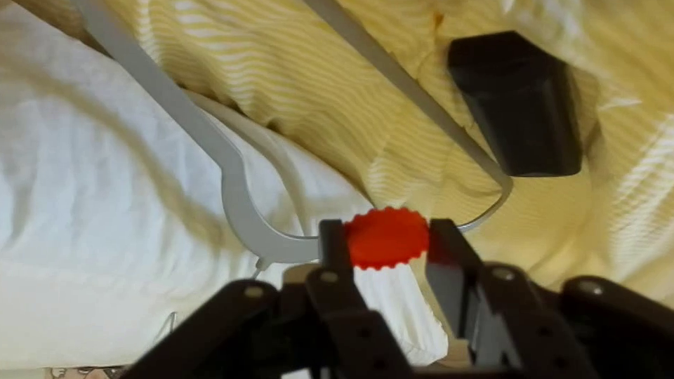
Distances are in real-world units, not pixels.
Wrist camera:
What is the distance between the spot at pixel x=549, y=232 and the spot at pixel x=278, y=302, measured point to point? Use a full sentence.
The actual distance between the spot at pixel x=549, y=232 and the spot at pixel x=278, y=302 is close to 48.2 centimetres.

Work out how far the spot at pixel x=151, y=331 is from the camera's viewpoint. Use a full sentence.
The z-distance from the camera to the spot at pixel x=151, y=331 is 31.0 centimetres.

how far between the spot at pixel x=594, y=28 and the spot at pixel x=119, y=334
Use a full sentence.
Measured point to point, the spot at pixel x=594, y=28 and the spot at pixel x=119, y=334 are 27.6 centimetres apart.

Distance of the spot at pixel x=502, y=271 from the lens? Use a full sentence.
From where the picture was taken, the spot at pixel x=502, y=271 is about 13.2 centimetres away.

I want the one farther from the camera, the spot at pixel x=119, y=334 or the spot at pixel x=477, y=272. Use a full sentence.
As for the spot at pixel x=119, y=334 and the spot at pixel x=477, y=272, the farther away is the spot at pixel x=119, y=334.

